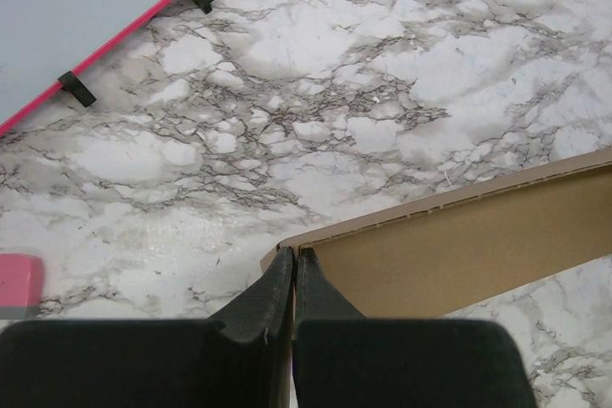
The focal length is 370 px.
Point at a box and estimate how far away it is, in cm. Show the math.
Location: (422, 258)
Opposite edges: (463, 188), (493, 295)
Size in the image = √((493 − 463)² + (295 − 188)²) = 111 px
Real size ≈ 6.4 cm
Depth = focal length × real size / size in the image = 370 × 6.4 / 111 = 21.3 cm
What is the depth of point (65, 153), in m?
0.338
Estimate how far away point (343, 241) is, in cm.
19.2
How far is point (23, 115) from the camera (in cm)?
31.4
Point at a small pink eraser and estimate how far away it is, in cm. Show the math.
Location: (6, 292)
Opposite edges: (5, 254), (5, 318)
Size in the image = 318 − 254 = 64 px
Real size ≈ 5.2 cm
Depth = focal length × real size / size in the image = 370 × 5.2 / 64 = 30.1 cm
